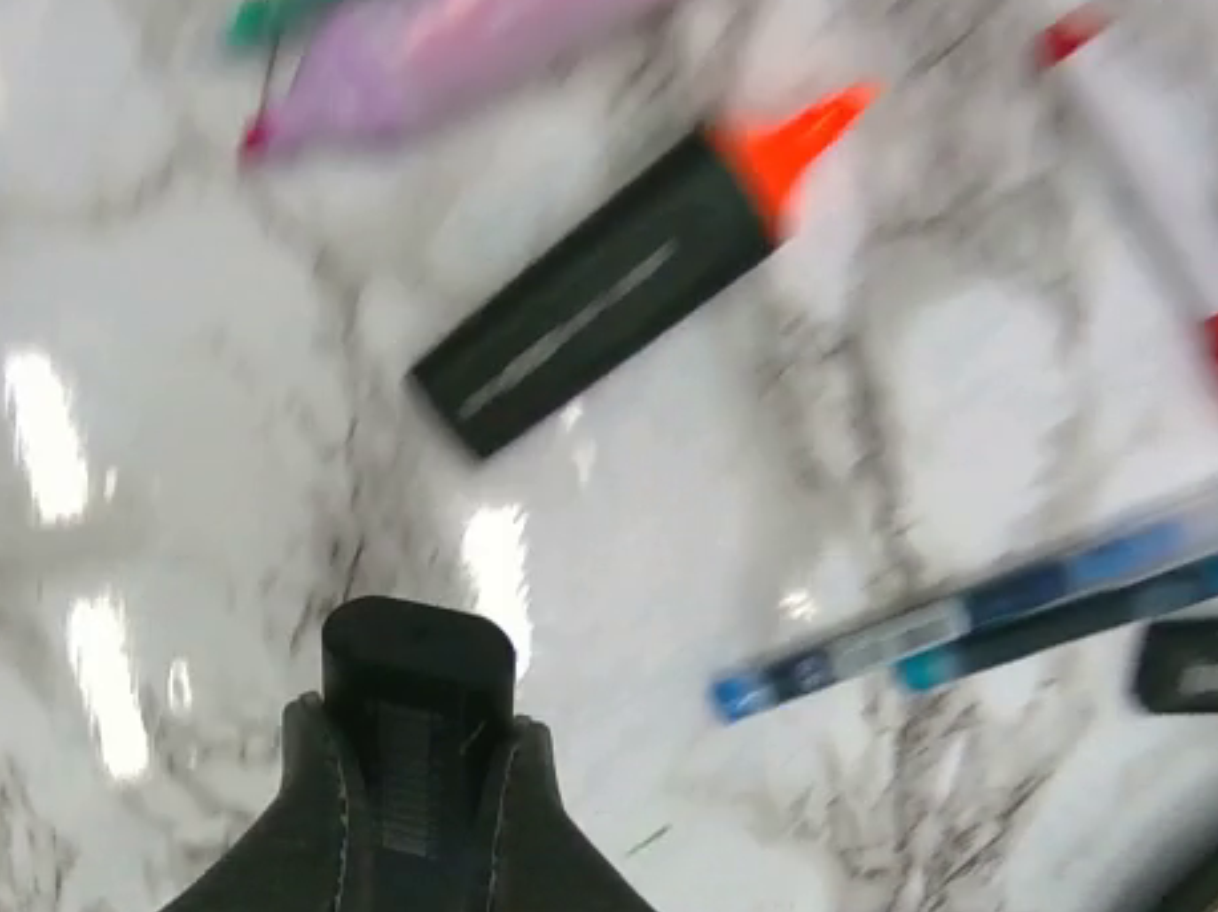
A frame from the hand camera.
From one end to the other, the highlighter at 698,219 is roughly 9.8 centimetres.
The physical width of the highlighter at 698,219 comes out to 2.5 centimetres.
